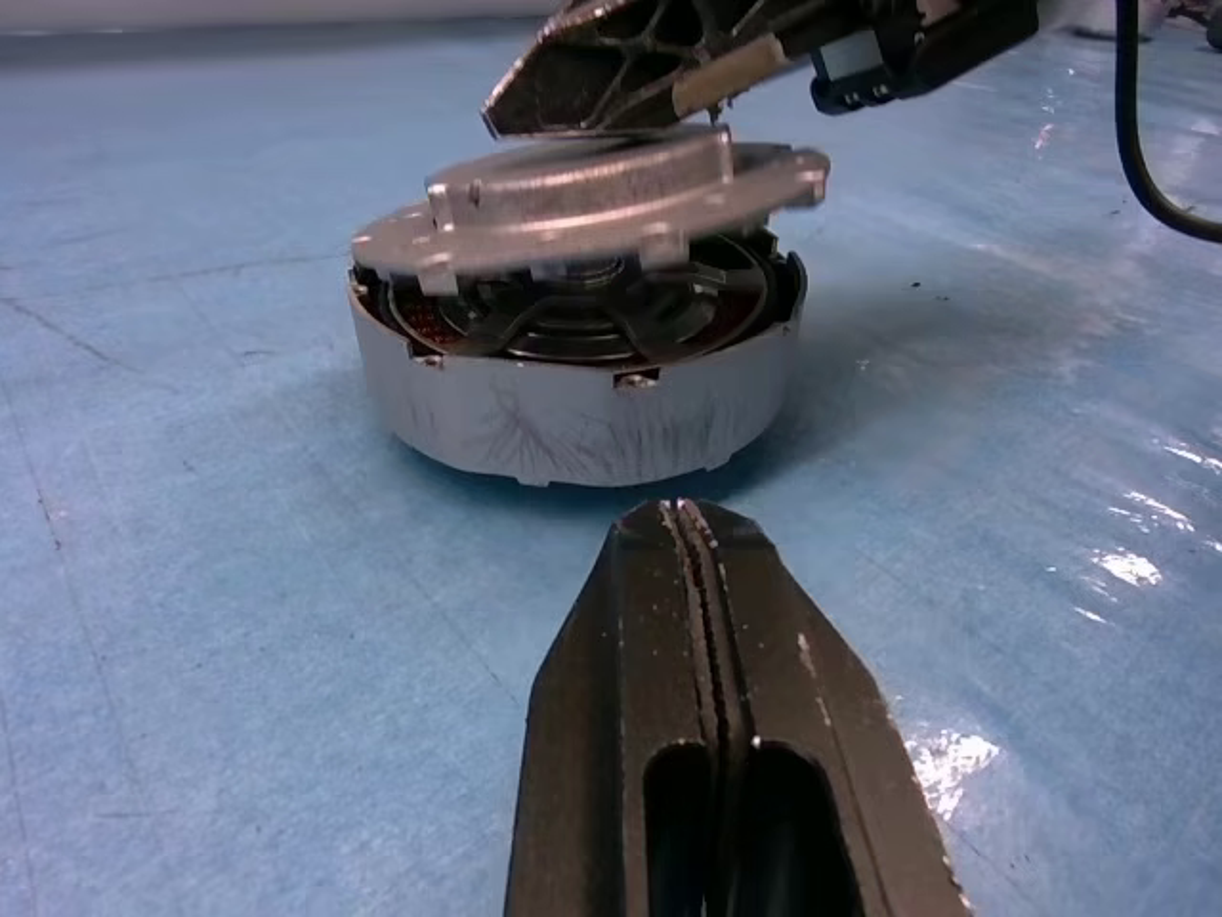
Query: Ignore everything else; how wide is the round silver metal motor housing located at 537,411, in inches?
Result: Something like 2.3in.
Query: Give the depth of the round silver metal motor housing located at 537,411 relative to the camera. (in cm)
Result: It's roughly 13.0cm from the lens.
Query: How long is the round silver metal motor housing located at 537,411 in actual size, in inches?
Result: My estimate is 3.5in.
